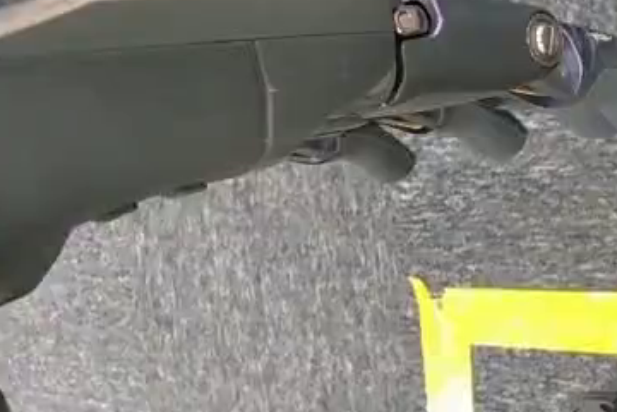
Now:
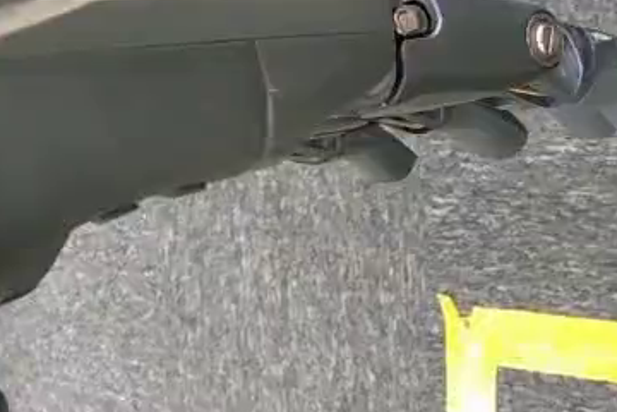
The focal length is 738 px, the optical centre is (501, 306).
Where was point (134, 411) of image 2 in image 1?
out of view
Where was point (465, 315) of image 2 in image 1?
[437, 296]
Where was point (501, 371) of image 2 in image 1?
[475, 350]
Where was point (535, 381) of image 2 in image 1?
[509, 357]
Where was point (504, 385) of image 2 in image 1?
[480, 363]
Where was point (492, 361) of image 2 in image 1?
[466, 340]
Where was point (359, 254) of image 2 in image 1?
[330, 244]
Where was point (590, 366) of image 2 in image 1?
[561, 338]
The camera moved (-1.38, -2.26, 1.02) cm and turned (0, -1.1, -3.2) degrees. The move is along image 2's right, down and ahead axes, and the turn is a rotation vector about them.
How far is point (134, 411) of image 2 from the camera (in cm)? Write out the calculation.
Same point in image 1: out of view, so can't triangulate
Depth by eye ≈ 116.0 cm
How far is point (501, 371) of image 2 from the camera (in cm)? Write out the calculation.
Same point in image 1: (475, 350)
Lens distortion: small
With the camera's turn undone = (475, 350) rotated by (0, 1.1, 3.2) degrees = (487, 349)
Parallax in y = 349 − 371 = -22 px
Pixels from centre = 349 − 306 = 43 px
Depth = (focal length × move down − pixels from centre × move ahead) ÷ parallax = (738 × (-2.26) − 43 × 1.02) ÷ (-22) = (-1667.88 − 43.86) ÷ (-22) = -1711.74 ÷ (-22) = 77.8 cm
